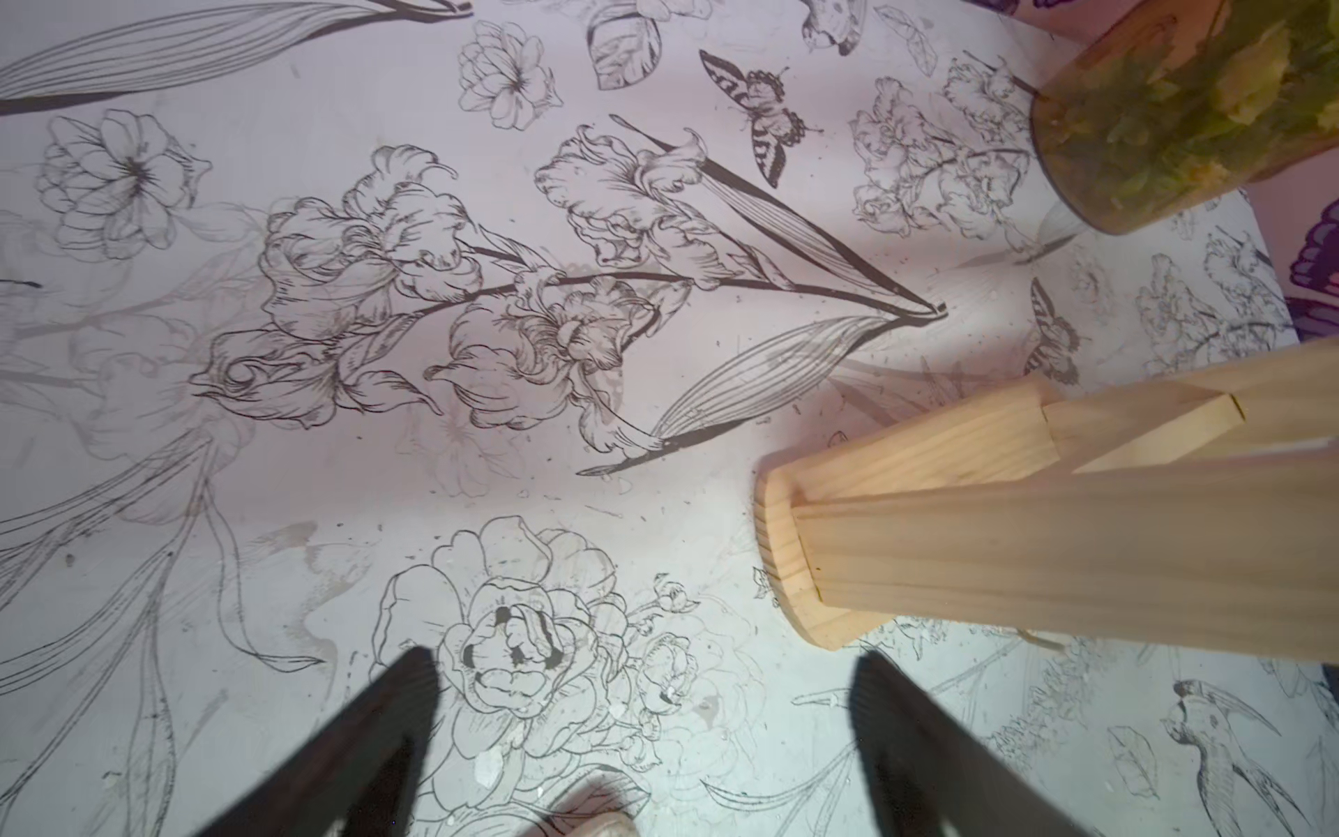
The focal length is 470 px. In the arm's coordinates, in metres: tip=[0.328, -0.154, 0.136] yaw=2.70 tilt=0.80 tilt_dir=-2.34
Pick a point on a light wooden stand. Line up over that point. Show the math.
Light wooden stand: pixel (1123, 513)
Going straight down, the gripper lands at: (560, 608)
Offset right in the picture: about 0.126 m
Offset up in the picture: about 0.031 m
Picture right, in the arm's axes = (cos(yaw), sin(yaw)) = (cos(2.70), sin(2.70)) = (-0.904, 0.427)
Picture up, in the arm's axes = (-sin(yaw), cos(yaw)) = (-0.427, -0.904)
Move = offset right * picture right + offset up * picture up = 0.126 * (-0.904, 0.427) + 0.031 * (-0.427, -0.904) = (-0.127, 0.026) m
Goal = tip + move = (0.328, -0.154) + (-0.127, 0.026) = (0.201, -0.128) m
Distance to move = sqrt((-0.127)^2 + 0.026^2) = 0.130 m
Lined up before moving (within 0.02 m)? 0.130 >= 0.02, so no
